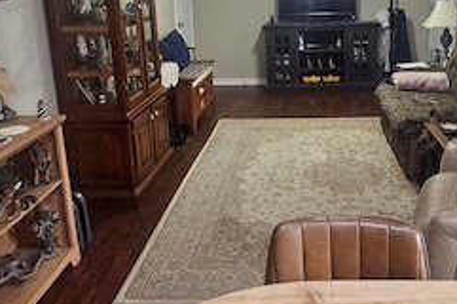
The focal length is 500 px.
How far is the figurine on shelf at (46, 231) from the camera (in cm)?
248.6
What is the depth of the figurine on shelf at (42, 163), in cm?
247.1
